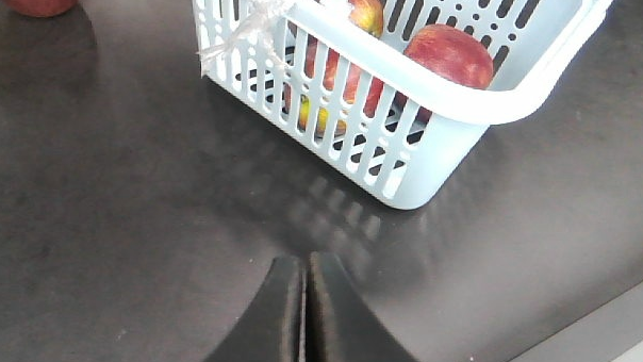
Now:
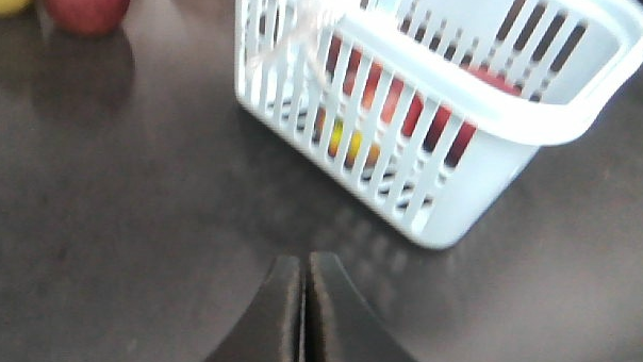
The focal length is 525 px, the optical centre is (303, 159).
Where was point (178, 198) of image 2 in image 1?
[153, 184]
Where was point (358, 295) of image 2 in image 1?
on the gripper
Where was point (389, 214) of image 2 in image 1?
[361, 180]
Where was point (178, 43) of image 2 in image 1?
[140, 15]
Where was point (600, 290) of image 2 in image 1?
[567, 235]
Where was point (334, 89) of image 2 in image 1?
[296, 70]
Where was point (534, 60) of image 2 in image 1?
[501, 10]
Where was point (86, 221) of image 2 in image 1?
[65, 217]
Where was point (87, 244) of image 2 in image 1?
[69, 239]
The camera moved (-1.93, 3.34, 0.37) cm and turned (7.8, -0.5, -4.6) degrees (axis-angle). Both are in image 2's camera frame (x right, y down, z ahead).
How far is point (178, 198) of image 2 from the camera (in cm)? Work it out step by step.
Match in image 1: (153, 184)
Lens distortion: small
Without the rotation = (153, 184) rotated by (-7.8, 0.5, 4.6) degrees = (151, 244)
Shift in y = 244 - 198 = 46 px
Pixels from centre = 244 - 159 = 85 px
Depth = (focal length × move down - pixels from centre × move ahead) / shift = (525 × 3.34 - 85 × 0.37) / 46 = (1753.5 - 31.45) / 46 = 1722.05 / 46 = 37.4 cm
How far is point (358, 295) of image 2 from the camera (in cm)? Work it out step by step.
Match in image 1: it moves with the camera, so can't triangulate
Depth by eye ≈ 9.7 cm
